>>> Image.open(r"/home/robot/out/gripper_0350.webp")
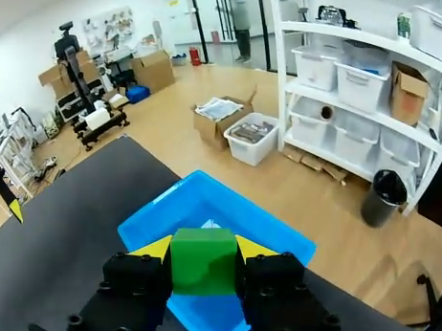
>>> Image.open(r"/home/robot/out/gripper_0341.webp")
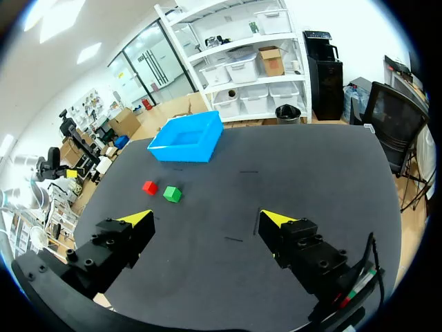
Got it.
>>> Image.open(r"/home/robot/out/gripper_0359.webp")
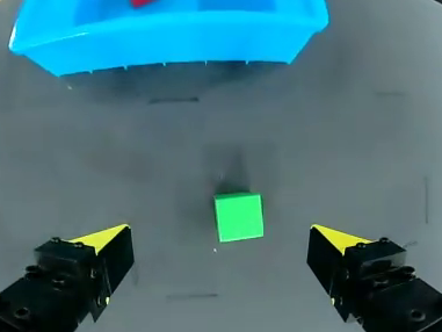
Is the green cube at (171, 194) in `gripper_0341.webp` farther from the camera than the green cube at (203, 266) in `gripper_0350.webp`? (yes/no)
Yes
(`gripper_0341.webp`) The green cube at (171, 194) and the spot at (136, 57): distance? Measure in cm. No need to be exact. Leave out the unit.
432
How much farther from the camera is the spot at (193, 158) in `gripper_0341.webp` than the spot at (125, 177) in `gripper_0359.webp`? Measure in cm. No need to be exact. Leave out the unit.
25
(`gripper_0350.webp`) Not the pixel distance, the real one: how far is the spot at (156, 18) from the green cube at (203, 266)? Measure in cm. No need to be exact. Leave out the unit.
472
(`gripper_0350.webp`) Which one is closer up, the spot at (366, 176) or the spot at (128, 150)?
spot at (128, 150)
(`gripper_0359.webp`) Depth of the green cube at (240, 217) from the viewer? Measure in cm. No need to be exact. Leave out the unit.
15
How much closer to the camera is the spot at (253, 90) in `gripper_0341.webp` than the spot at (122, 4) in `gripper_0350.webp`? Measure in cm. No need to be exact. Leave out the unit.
126
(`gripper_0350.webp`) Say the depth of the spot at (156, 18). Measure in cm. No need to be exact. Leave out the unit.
331
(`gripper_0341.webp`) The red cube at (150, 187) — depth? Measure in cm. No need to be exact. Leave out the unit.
40
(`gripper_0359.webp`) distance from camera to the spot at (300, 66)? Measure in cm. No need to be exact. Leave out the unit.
19
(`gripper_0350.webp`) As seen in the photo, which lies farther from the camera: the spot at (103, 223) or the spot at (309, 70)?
spot at (309, 70)
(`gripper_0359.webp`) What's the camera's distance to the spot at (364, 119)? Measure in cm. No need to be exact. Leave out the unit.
19
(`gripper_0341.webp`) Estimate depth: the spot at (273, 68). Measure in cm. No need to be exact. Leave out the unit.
103
